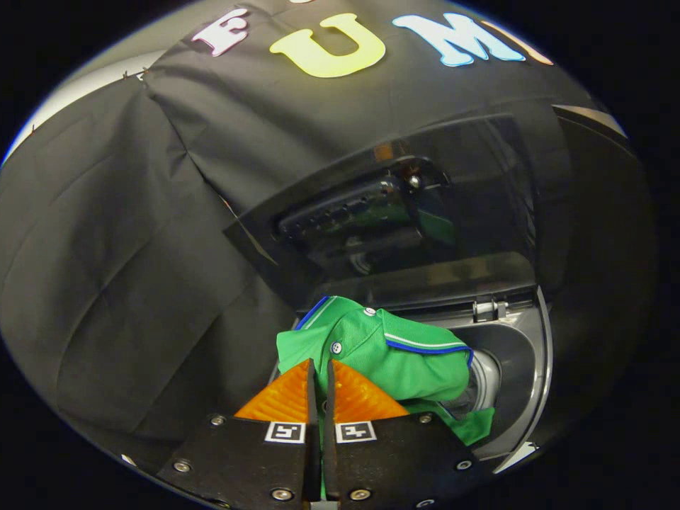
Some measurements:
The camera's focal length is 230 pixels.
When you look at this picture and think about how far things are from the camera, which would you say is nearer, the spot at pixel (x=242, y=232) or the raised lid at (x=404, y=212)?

Of the spot at pixel (x=242, y=232) and the raised lid at (x=404, y=212), the shallower in depth is the raised lid at (x=404, y=212).

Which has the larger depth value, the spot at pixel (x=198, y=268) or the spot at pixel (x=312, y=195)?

Comparing how far the spot at pixel (x=198, y=268) and the spot at pixel (x=312, y=195) are from the camera, the farther is the spot at pixel (x=198, y=268).

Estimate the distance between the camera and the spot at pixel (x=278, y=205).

Measured from the camera, the spot at pixel (x=278, y=205) is 23.1 centimeters away.

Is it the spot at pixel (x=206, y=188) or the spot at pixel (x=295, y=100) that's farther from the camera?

Comparing how far the spot at pixel (x=206, y=188) and the spot at pixel (x=295, y=100) are from the camera, the farther is the spot at pixel (x=206, y=188).

